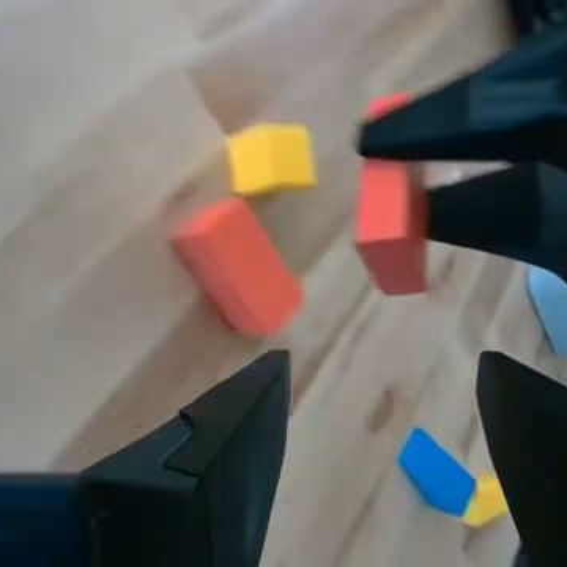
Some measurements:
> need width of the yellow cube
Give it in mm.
Approximately 44 mm
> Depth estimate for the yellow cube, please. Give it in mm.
Approximately 248 mm
